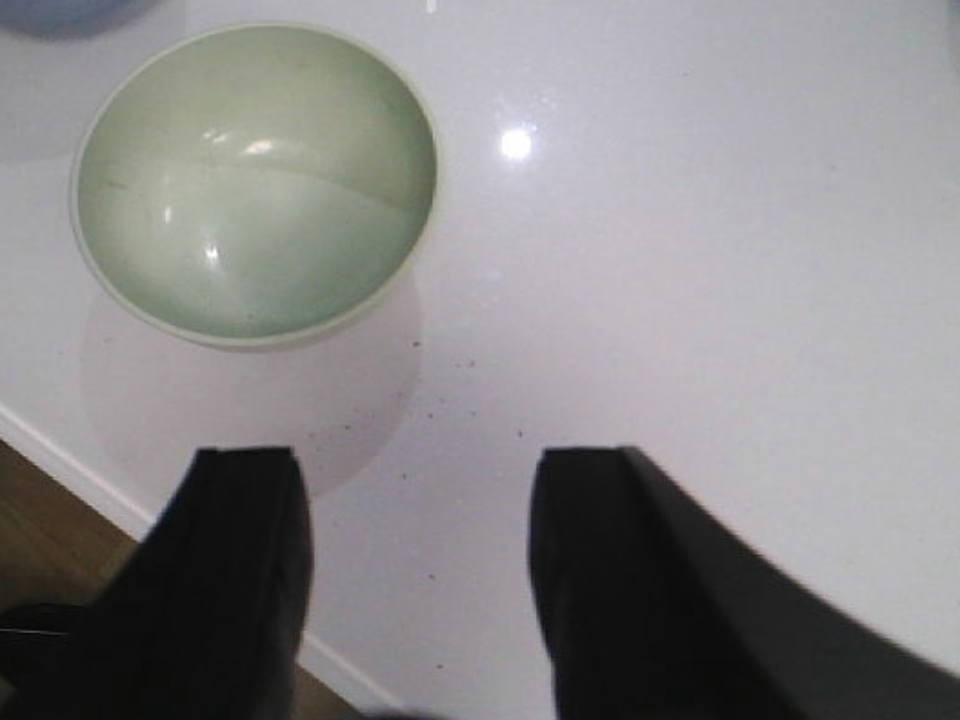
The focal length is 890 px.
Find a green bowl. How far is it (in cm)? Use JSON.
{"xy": [255, 170], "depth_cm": 37.1}
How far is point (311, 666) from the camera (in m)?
0.311
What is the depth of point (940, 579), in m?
0.318
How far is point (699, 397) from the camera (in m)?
0.346
